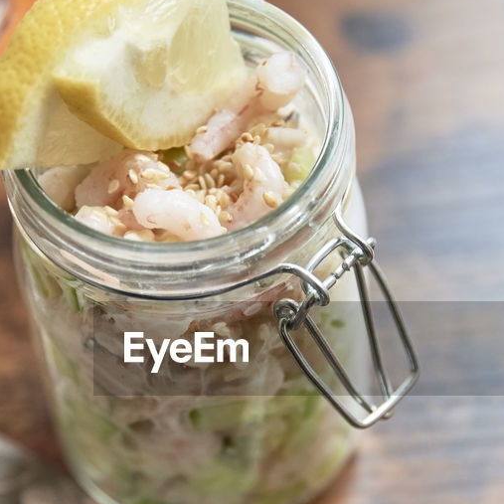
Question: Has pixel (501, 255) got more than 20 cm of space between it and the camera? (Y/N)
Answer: Y.

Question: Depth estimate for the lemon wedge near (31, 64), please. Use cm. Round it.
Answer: 40 cm.

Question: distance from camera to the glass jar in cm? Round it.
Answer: 42 cm.

